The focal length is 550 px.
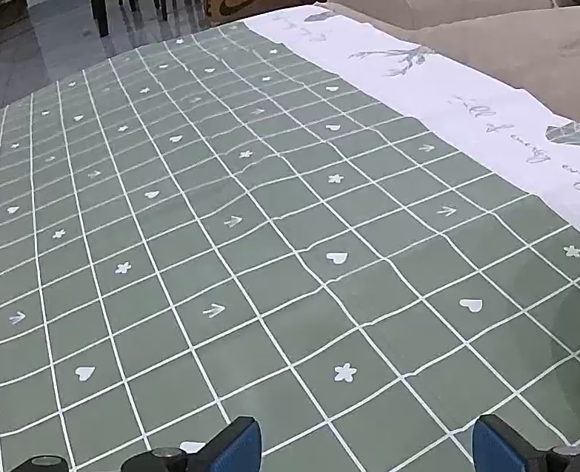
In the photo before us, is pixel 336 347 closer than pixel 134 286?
Yes

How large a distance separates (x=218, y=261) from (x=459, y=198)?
20.2 cm

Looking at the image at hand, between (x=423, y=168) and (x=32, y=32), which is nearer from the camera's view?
(x=423, y=168)

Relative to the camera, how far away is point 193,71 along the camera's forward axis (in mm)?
782

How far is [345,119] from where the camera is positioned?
0.58 m

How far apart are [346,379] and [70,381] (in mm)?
188

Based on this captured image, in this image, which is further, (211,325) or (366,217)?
(366,217)

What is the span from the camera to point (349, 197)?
46.2cm

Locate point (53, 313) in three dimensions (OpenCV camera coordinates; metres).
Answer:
(-0.189, 0.056, 0.407)

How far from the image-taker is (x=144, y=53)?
90.4cm

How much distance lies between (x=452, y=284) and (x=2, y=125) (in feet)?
2.42

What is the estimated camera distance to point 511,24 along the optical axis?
0.80 m

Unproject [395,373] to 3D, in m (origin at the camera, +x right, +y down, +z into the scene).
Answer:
(0.061, 0.080, 0.312)

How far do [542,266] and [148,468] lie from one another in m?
0.34

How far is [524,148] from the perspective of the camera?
1.620 ft

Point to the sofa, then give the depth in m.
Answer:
[512,45], 0.718 m

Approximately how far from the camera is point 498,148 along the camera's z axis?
501 mm

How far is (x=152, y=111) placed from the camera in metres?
0.68
